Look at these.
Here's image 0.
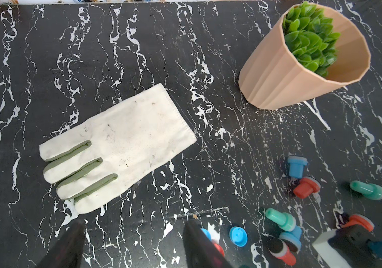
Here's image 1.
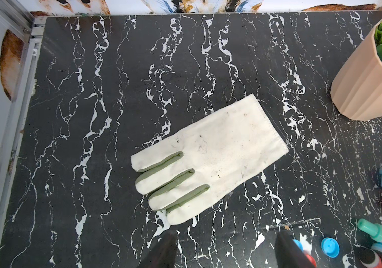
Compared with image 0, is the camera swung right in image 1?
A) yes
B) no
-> B
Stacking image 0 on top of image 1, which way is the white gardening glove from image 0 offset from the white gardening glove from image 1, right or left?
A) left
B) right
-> A
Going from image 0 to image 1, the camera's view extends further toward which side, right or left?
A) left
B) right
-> A
